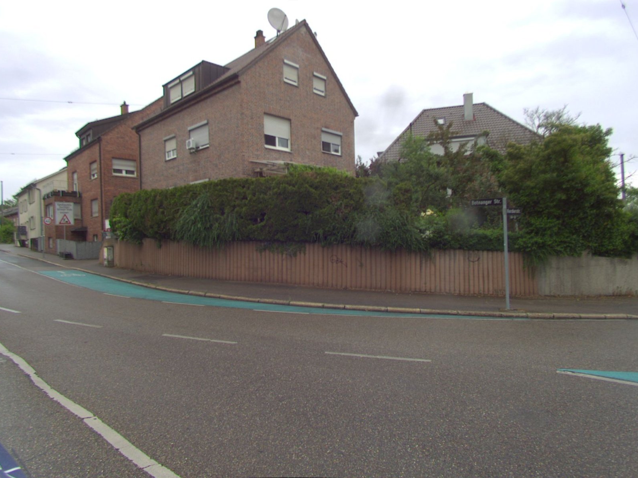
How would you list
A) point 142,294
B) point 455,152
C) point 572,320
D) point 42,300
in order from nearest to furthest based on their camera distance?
point 572,320 → point 42,300 → point 142,294 → point 455,152

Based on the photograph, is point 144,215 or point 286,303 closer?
point 286,303

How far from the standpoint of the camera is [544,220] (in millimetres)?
14471

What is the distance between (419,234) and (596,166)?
6.46m

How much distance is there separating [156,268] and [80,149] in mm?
21677

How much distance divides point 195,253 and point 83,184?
841 inches

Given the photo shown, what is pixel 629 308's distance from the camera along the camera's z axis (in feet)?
40.4

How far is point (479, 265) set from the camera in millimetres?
14577

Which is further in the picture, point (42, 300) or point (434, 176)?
point (434, 176)

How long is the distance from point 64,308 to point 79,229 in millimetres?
26405

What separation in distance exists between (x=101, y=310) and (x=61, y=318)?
130 centimetres

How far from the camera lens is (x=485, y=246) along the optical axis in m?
14.5

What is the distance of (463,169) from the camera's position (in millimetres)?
24300

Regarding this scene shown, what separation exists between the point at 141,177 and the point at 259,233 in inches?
535

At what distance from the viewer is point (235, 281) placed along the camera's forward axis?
15.6 m

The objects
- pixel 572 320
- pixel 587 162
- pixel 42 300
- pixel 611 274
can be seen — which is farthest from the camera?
pixel 611 274

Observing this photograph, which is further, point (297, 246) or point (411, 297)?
point (297, 246)

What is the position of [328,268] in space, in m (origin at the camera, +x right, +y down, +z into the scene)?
(0.34, 1.06, 14.72)

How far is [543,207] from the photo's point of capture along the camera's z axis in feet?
47.0

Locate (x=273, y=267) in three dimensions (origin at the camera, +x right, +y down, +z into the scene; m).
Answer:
(-1.74, 1.07, 15.20)

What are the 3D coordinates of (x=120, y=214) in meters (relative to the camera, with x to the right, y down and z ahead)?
(-9.83, -1.18, 19.13)

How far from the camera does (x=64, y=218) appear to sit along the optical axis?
2765 cm

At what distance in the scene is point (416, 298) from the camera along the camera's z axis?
12.8 m
